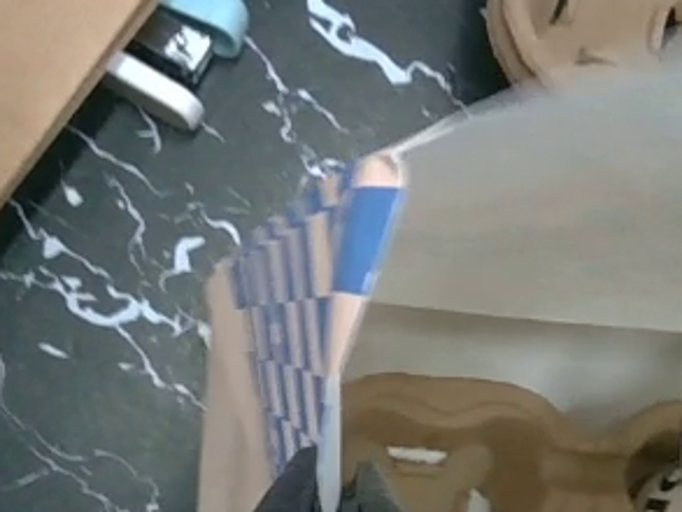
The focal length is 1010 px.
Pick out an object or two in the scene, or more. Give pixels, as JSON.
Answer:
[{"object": "brown moulded-pulp two-cup tray", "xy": [513, 478]}]

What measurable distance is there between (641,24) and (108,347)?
0.243 m

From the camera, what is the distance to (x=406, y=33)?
0.412 m

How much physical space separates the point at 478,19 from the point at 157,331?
7.05 inches

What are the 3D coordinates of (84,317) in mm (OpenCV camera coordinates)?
(-97, 24, 384)

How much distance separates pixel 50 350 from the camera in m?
0.381

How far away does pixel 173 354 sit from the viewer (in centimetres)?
38.5

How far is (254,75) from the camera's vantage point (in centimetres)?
40.4

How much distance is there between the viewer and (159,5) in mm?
378

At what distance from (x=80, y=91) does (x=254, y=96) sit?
0.076 metres

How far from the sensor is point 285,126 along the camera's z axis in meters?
0.402

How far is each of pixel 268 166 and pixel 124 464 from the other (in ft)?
0.418

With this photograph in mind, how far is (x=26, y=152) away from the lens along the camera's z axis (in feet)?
1.126

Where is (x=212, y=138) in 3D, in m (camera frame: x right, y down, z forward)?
(-0.049, -0.045, 0.398)

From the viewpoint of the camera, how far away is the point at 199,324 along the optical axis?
38.8 centimetres
